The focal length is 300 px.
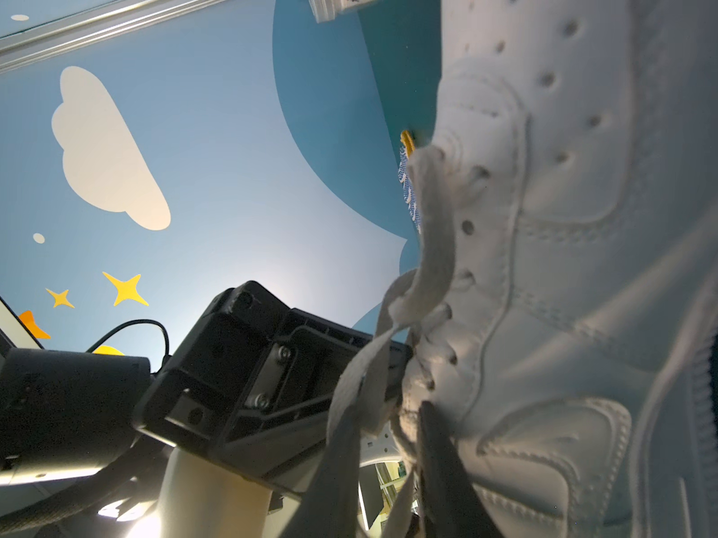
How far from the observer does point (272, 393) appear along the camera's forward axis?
0.136 meters

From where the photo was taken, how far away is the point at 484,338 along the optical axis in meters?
0.075

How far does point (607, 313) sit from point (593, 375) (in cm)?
1.7

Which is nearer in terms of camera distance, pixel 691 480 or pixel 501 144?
pixel 501 144

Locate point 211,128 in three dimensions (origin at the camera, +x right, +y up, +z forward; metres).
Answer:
(-0.303, 0.276, 0.638)

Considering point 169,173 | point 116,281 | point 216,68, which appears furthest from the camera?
point 116,281

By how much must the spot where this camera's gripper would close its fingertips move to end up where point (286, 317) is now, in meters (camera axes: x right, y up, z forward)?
(-0.040, 0.023, 0.047)

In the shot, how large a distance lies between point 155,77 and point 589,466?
799mm

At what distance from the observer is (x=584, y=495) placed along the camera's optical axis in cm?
8.3

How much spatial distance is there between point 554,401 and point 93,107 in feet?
2.792

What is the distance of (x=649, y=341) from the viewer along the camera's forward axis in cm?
6.2

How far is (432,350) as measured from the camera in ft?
0.292

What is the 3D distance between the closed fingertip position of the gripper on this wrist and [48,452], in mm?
166

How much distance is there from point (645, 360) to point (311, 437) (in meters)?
0.095

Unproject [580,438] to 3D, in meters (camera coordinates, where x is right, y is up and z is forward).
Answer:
(0.057, -0.041, 0.076)

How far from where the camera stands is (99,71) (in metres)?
0.592

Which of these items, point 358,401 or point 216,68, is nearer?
point 358,401

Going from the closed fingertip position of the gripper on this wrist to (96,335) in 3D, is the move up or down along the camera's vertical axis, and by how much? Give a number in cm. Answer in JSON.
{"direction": "down", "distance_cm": 10.6}

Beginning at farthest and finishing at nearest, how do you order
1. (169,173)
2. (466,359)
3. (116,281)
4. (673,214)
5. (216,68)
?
(116,281) > (169,173) > (216,68) > (466,359) > (673,214)

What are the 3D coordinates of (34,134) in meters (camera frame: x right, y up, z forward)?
(-0.635, 0.250, 0.635)

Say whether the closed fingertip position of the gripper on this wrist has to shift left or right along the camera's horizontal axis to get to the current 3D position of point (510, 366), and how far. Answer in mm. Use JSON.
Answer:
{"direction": "right", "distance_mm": 30}

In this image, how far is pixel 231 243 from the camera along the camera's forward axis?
2.414ft

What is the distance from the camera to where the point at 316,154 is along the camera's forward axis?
0.660 m

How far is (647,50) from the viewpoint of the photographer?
3.9 centimetres

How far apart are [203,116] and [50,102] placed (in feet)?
0.898

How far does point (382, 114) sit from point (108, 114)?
0.545m

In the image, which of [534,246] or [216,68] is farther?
[216,68]
